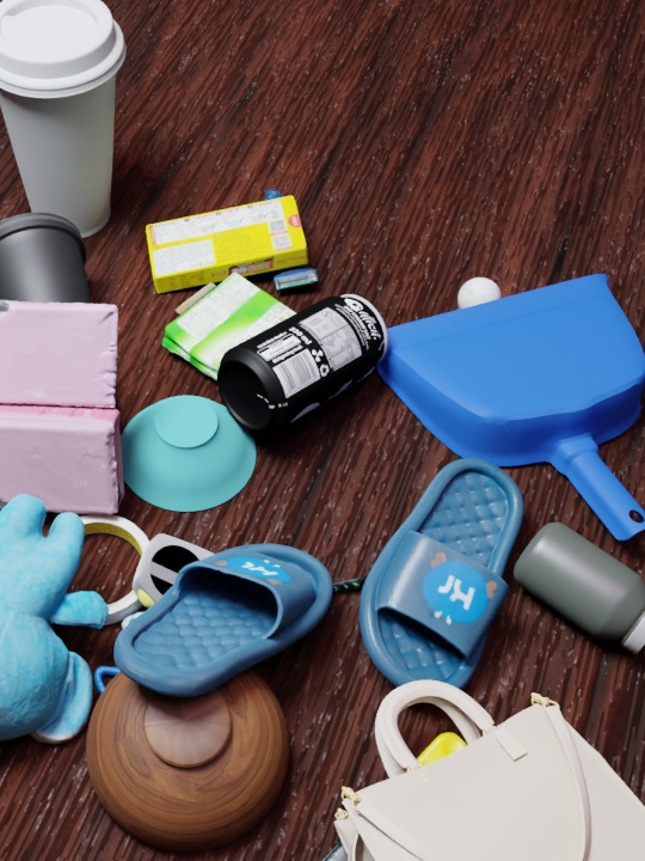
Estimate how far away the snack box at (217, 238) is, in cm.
107.9
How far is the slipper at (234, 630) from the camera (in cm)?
80.0
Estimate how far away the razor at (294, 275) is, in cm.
110.3
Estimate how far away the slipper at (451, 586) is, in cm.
84.9
